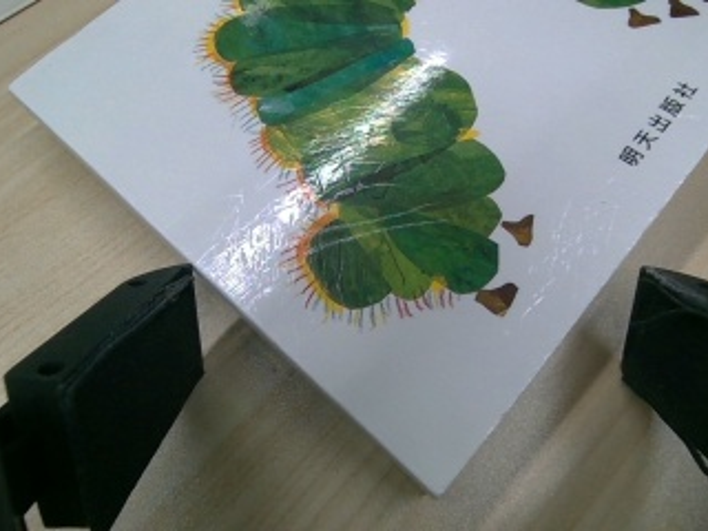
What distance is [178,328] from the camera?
76 millimetres

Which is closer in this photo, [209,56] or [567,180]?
[567,180]

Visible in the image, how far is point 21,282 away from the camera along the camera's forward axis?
112mm

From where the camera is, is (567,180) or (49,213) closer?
(567,180)

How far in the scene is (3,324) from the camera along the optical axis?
0.108m

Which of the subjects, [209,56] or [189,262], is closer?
[189,262]

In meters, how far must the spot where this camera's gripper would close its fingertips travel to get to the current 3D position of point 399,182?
0.033

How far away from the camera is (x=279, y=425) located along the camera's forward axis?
3.74 inches

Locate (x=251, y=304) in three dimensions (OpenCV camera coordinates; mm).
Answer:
(-18, 7, 83)

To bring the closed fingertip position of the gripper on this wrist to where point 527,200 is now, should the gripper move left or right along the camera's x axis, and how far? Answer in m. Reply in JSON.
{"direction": "right", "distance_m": 0.017}

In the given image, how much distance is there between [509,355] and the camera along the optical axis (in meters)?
0.077

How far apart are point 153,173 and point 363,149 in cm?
4.5

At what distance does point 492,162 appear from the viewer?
8.9cm

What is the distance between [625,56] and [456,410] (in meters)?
0.080

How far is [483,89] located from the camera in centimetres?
9.6

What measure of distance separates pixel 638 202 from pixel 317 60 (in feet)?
0.243

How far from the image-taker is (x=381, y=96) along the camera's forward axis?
10.4 cm

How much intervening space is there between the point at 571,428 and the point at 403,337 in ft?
0.136

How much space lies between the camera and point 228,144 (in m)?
0.103

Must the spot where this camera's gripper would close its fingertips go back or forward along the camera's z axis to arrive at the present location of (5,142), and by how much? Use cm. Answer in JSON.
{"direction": "forward", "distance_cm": 1.9}

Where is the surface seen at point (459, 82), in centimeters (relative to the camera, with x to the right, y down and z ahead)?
(2.1, -3.7, 9.6)

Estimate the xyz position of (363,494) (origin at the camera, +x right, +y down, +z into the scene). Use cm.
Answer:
(0.2, 4.2, 8.8)

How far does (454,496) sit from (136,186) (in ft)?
0.291

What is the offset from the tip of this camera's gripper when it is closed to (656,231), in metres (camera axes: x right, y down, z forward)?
(0.058, -0.015, 0.000)

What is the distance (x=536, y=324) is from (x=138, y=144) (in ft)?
0.293
